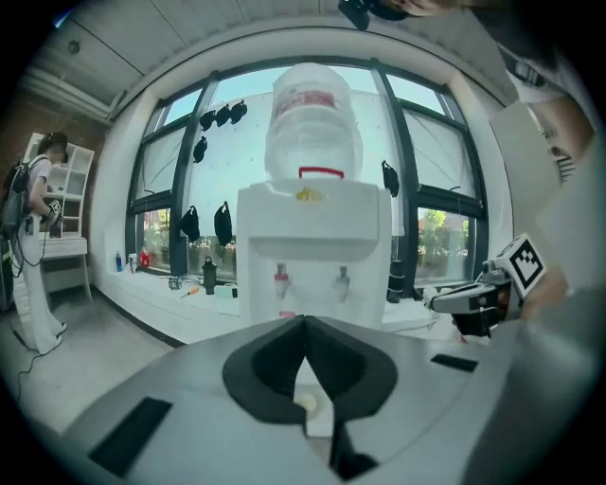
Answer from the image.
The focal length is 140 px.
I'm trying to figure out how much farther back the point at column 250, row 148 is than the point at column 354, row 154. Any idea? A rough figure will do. ~57 centimetres
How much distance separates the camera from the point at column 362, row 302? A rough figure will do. ~26 centimetres
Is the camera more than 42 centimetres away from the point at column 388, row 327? yes
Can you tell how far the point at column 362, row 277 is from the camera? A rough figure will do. ~26 centimetres
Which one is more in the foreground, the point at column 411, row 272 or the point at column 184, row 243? the point at column 411, row 272
